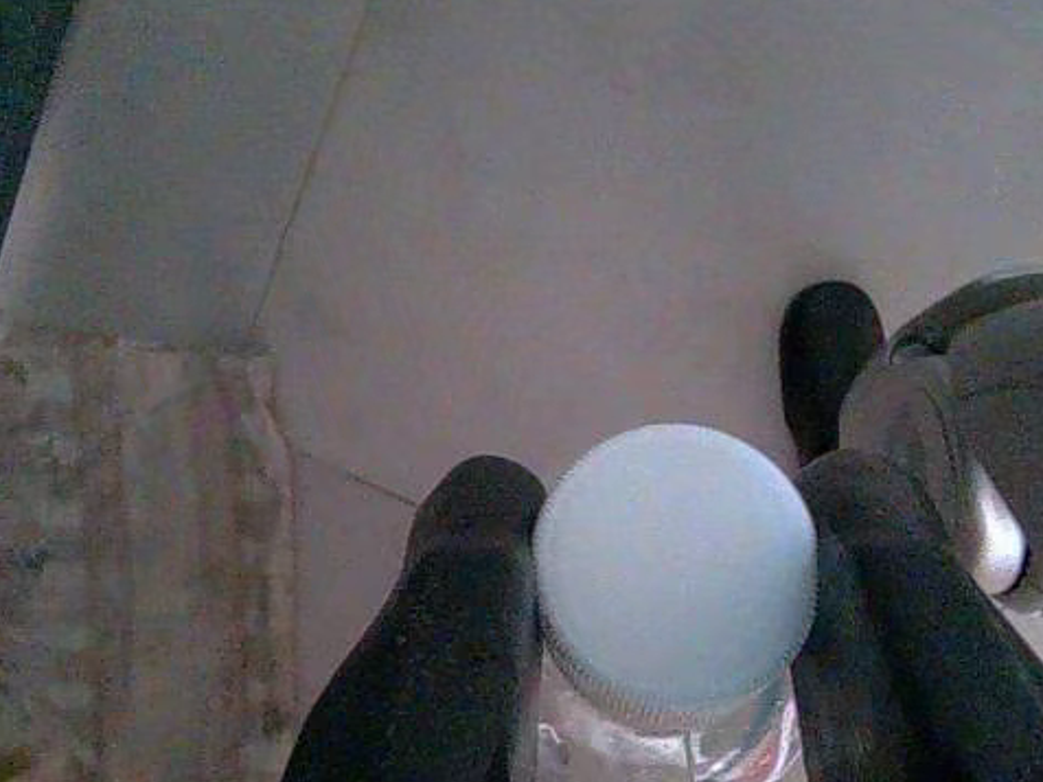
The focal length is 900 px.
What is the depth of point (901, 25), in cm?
57.0
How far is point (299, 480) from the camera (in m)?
0.639
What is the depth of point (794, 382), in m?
0.591
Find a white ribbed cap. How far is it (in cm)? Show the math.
Position in the image: (675, 537)
Edge pixels: (674, 426), (674, 721)
Size in the image = 721 - 426 = 295 px
True size ≈ 2.8 cm
Distance = focal length * true size / size in the image = 900 * 2.8 / 295 = 8.5 cm
